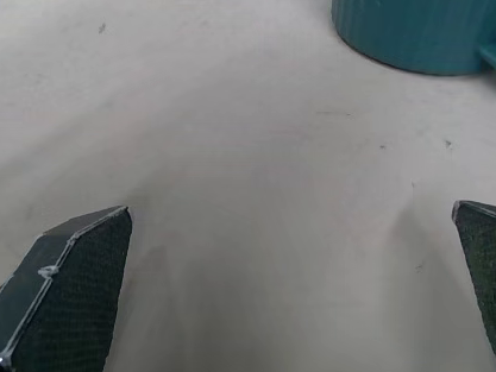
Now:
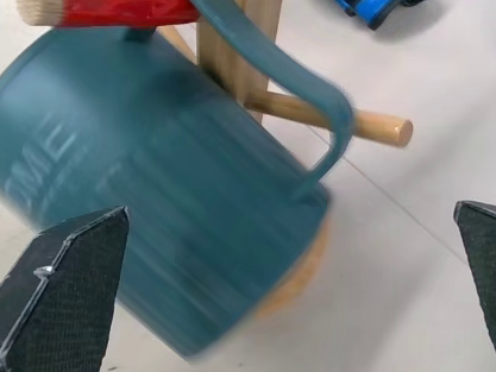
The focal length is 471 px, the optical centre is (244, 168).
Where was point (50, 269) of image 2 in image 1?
on the gripper
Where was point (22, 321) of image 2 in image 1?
on the gripper
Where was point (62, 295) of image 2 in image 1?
on the gripper
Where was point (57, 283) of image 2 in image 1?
on the gripper
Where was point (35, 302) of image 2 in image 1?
on the gripper
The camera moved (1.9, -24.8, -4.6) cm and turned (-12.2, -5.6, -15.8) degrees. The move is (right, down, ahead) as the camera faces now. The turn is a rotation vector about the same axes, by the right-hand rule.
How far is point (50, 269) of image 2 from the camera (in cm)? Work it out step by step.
Same point in image 1: it moves with the camera, so can't triangulate
Depth by eye ≈ 6.8 cm
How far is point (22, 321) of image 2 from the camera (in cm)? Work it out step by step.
Same point in image 1: it moves with the camera, so can't triangulate
Depth by eye ≈ 6.0 cm
